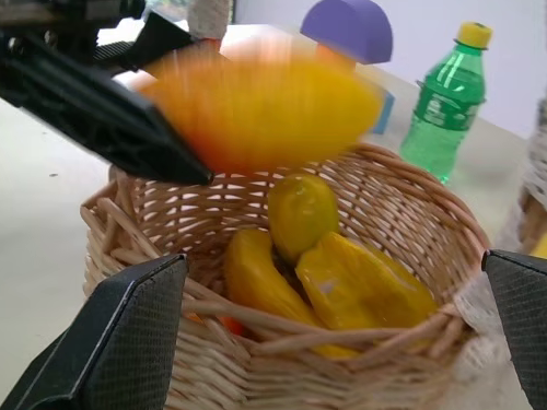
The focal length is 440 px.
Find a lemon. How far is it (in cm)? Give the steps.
Location: (301, 213)
Opposite edges: (270, 231), (333, 194)
Apparent size = sqrt((333 - 270)^2 + (231 - 194)^2) = 73 px
Real size ≈ 4.7 cm
Distance = focal length * real size / apparent size = 440 * 4.7 / 73 = 28.3 cm
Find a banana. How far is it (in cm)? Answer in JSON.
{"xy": [260, 278], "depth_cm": 25.2}
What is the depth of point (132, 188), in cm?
20.1
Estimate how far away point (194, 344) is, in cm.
14.5
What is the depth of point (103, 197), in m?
0.179
